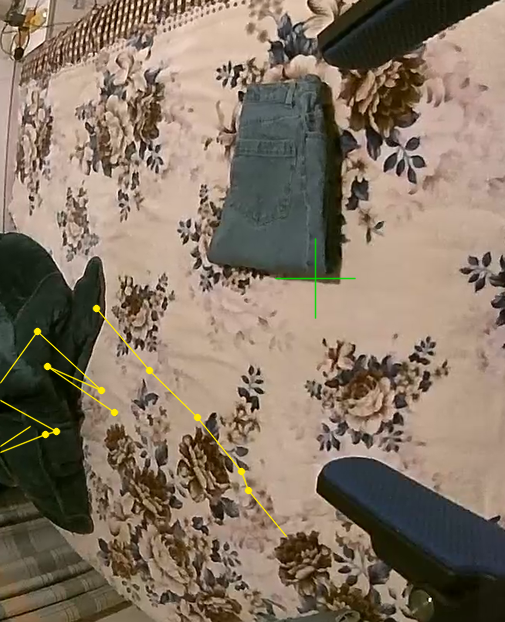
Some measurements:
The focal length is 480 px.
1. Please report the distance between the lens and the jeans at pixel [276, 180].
75.7 centimeters
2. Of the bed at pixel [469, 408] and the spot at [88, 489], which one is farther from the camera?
The spot at [88, 489]
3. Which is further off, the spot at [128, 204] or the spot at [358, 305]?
The spot at [128, 204]
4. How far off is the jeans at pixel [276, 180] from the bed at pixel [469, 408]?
47.2 centimeters
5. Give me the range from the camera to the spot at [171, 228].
107.1 centimeters
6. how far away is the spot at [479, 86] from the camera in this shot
55.7 centimeters
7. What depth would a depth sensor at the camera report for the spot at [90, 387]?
134.9 centimeters
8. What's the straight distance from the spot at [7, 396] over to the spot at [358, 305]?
107.1 centimeters
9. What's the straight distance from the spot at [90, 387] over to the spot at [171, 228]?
58.5 centimeters
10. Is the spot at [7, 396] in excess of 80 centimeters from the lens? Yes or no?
Yes
